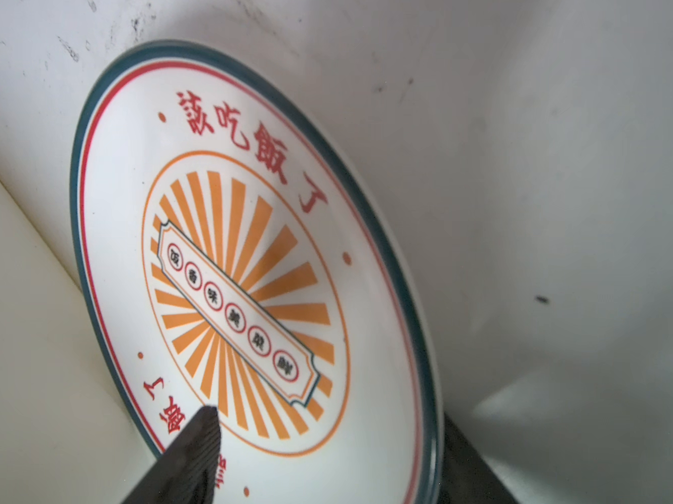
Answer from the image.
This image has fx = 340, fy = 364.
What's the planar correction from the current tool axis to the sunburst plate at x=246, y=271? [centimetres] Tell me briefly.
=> You'd move 2.5 centimetres to the left and 2.7 centimetres up.
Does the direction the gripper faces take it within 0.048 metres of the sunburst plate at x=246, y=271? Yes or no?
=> yes
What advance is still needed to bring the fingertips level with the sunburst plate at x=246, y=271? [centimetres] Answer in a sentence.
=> The approach-axis offset between the TCP and the sunburst plate at x=246, y=271 is 3.0 centimetres.
